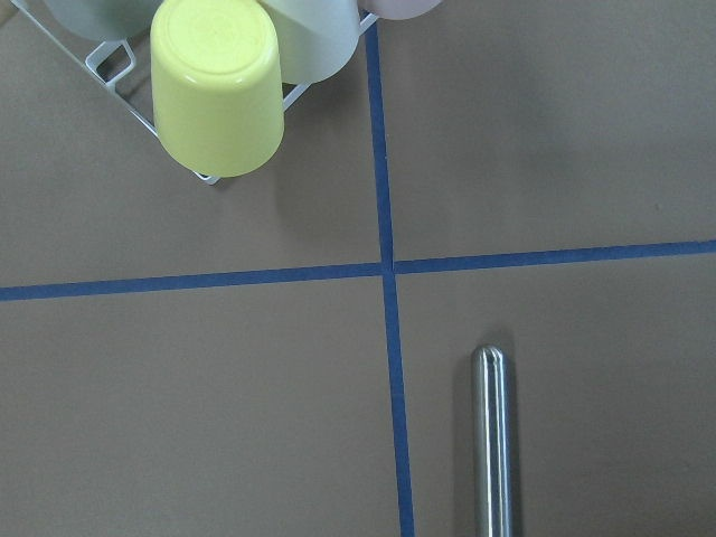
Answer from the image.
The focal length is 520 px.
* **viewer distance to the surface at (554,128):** 39.4 centimeters
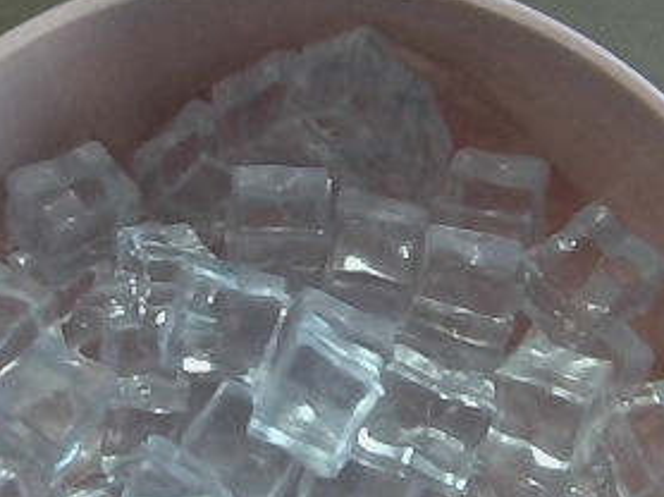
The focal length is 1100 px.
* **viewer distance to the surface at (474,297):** 24.1 centimeters
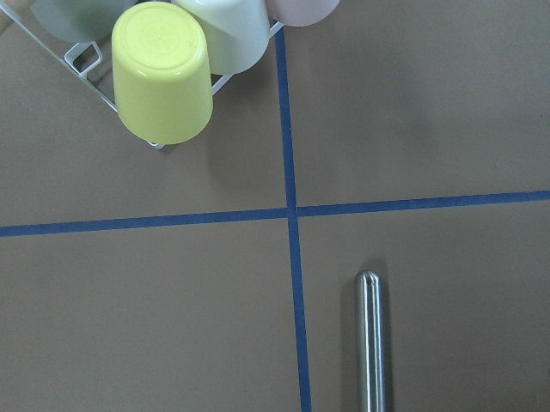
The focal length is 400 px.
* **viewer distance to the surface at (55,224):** 39.2 centimeters
